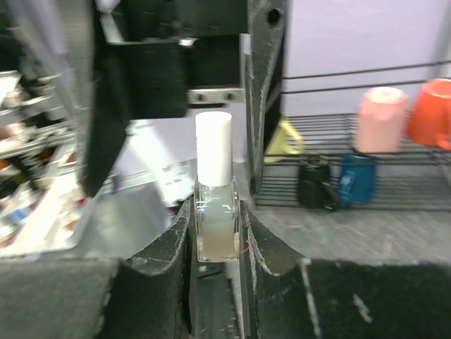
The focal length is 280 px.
Given the pale pink cup and the bottle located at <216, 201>, the object that is smaller in reality is the bottle.
Which way the pale pink cup moves to reach the bottle, left or right in the image: left.
Compared with the bottle, the pale pink cup is, in distance from the camera, farther.
the depth move for the orange mug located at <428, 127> to reach the white cap located at <213, 125>, relative to the camera, is closer
The white cap located at <213, 125>, as compared with the orange mug, is found further to the left in the image.
